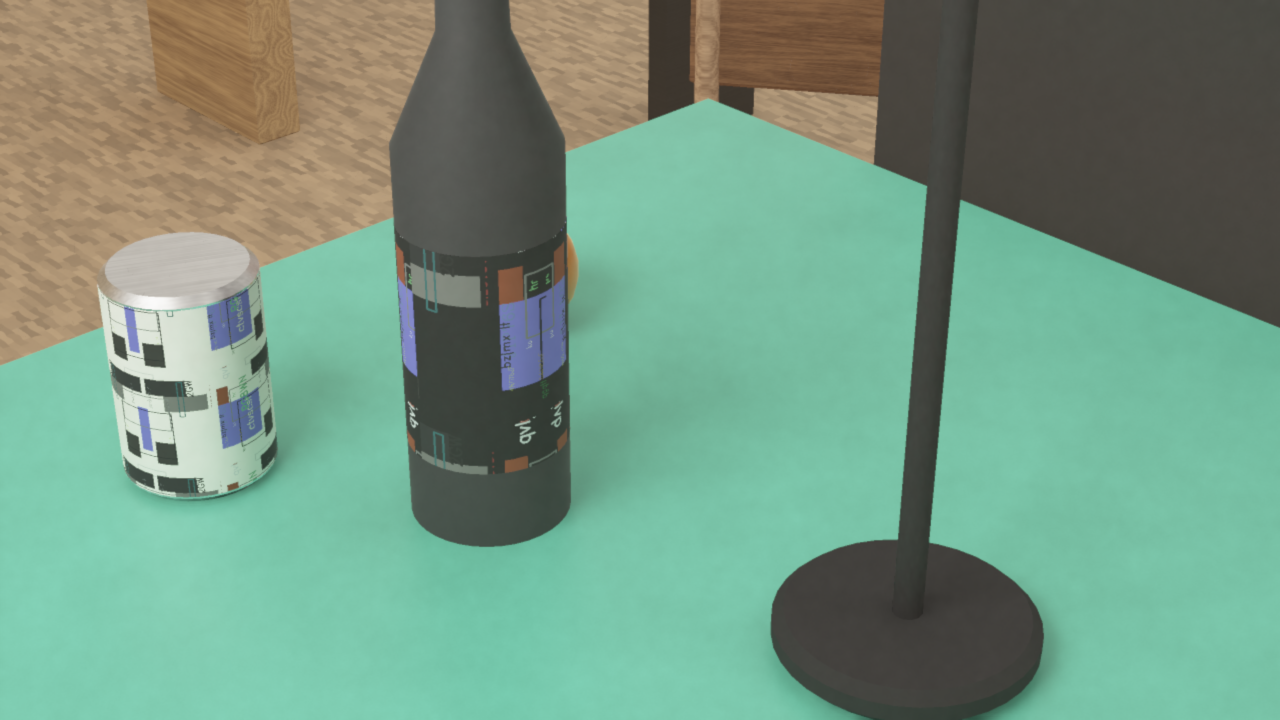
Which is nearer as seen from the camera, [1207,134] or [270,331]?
[270,331]

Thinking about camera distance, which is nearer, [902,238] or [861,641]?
[861,641]

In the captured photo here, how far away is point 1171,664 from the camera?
0.874 meters

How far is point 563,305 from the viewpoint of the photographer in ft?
3.000

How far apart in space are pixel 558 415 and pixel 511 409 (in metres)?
0.030

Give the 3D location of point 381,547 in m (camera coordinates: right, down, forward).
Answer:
(-0.119, 0.086, 0.947)

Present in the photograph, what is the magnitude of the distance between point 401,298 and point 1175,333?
45.3 cm

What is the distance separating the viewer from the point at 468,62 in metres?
0.849

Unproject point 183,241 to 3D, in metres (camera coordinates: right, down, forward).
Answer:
(-0.216, -0.056, 0.972)

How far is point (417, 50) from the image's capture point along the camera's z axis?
3.978 m

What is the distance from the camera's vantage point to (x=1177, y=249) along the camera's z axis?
1.406 metres

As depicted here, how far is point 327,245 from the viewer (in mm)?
1213

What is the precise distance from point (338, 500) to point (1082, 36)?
2.226ft

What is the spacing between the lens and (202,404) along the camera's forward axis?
37.38 inches

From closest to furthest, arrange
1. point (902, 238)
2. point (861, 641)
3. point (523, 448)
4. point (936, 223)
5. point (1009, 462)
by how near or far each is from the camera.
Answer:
point (936, 223) → point (861, 641) → point (523, 448) → point (1009, 462) → point (902, 238)

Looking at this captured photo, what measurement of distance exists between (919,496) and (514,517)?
200 millimetres

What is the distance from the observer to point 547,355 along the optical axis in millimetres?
912
